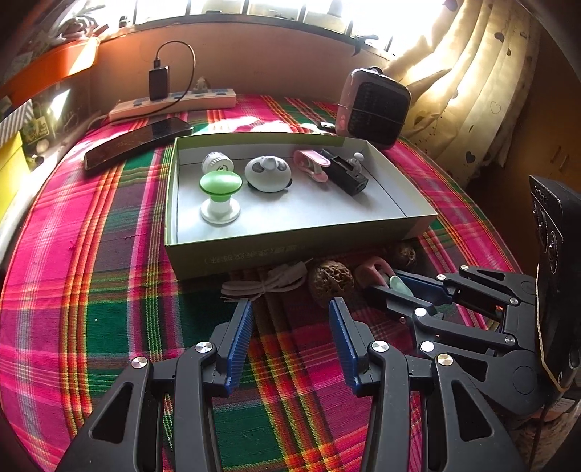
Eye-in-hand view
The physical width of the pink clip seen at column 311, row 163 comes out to 0.026 m.
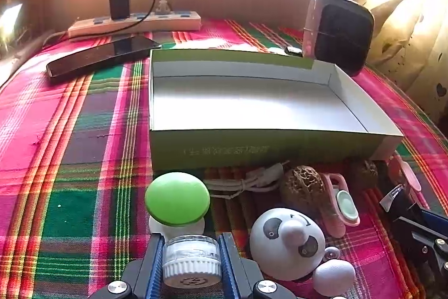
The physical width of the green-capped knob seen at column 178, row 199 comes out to 0.033 m.
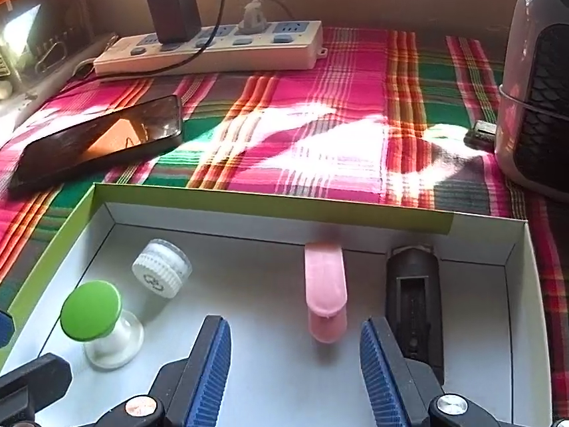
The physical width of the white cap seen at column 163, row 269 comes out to 0.026 m.
